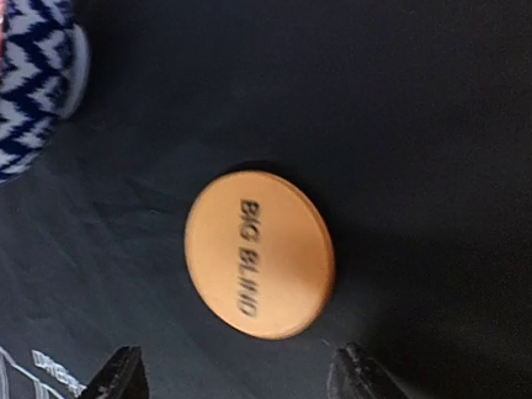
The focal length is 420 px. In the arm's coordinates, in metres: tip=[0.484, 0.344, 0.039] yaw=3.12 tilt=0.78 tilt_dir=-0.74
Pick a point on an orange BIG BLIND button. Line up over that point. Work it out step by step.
Orange BIG BLIND button: at (256, 241)
Spot straight below the gripper: (283, 336)
Gap right in the picture ≈ -0.008 m
Gap up in the picture ≈ 0.028 m
Picture right, in the arm's axes = (cos(yaw), sin(yaw)) = (cos(3.12), sin(3.12)) = (-1.000, 0.022)
Picture up, in the arm's axes = (-sin(yaw), cos(yaw)) = (-0.022, -1.000)
Move = gap right · picture right + gap up · picture up = -0.008 · (-1.000, 0.022) + 0.028 · (-0.022, -1.000) = (0.007, -0.028) m
New position = tip + move = (0.484, 0.344) + (0.007, -0.028) = (0.491, 0.316) m
Distance to move = √(0.007² + (-0.028)²) = 0.029 m
Already lined up (within 0.02 m)? 0.029 ≥ 0.02, so no
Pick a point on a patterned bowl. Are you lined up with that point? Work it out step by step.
Patterned bowl: at (6, 57)
Spot straight below the gripper: (283, 336)
Gap right in the picture ≈ -0.062 m
Gap up in the picture ≈ 0.083 m
Picture right, in the arm's axes = (cos(yaw), sin(yaw)) = (cos(3.12), sin(3.12)) = (-1.000, 0.022)
Picture up, in the arm's axes = (-sin(yaw), cos(yaw)) = (-0.022, -1.000)
Move = gap right · picture right + gap up · picture up = -0.062 · (-1.000, 0.022) + 0.083 · (-0.022, -1.000) = (0.060, -0.084) m
New position = tip + move = (0.484, 0.344) + (0.060, -0.084) = (0.544, 0.260) m
Distance to move = √(0.060² + (-0.084)²) = 0.103 m
Lined up (within 0.02 m)? 0.103 ≥ 0.02, so no
